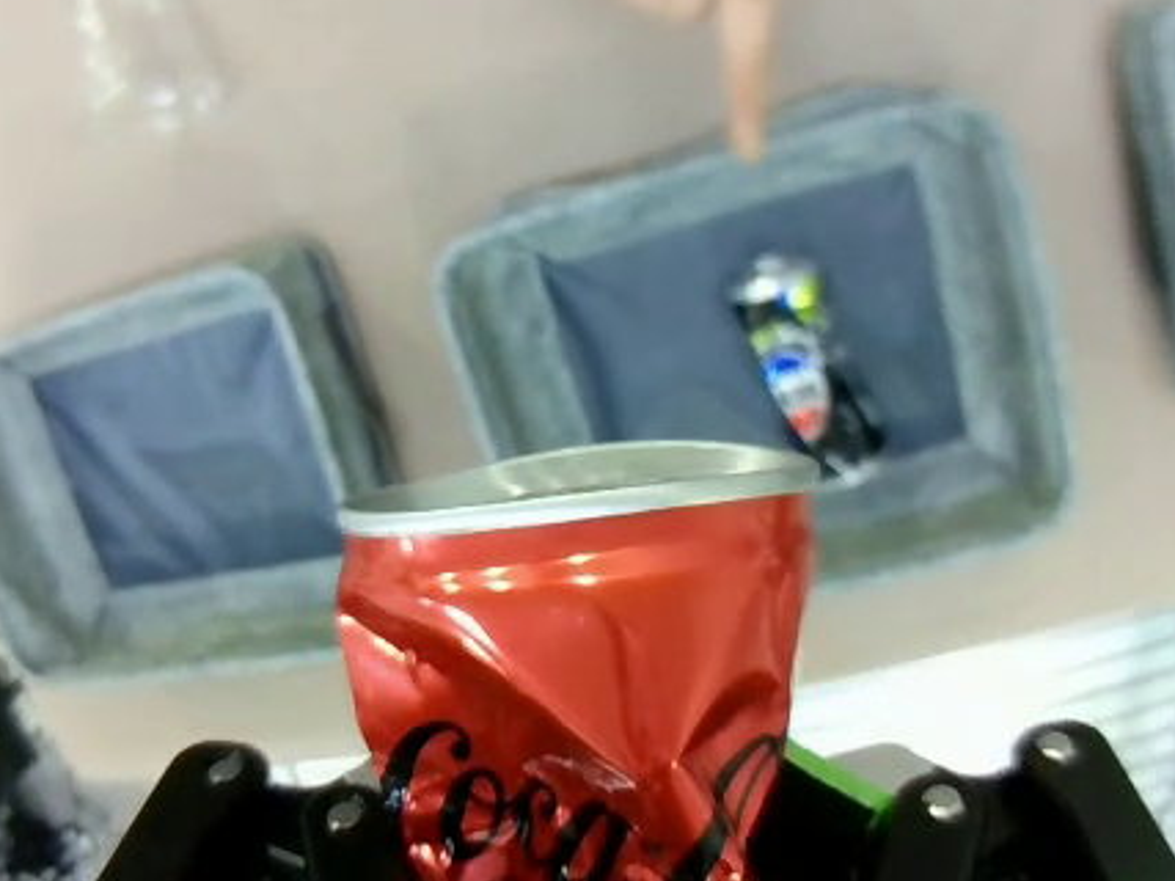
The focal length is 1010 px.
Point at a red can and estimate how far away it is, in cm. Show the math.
Pixel: (570, 623)
Opposite edges: (364, 730), (785, 730)
Apparent span = 785 − 364 = 421 px
True span ≈ 4.6 cm
Distance from the camera = focal length × true span ÷ apparent span = 1010 × 4.6 ÷ 421 = 11.0 cm
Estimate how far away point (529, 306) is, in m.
0.546
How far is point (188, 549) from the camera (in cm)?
64.1
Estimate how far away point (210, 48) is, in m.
0.542
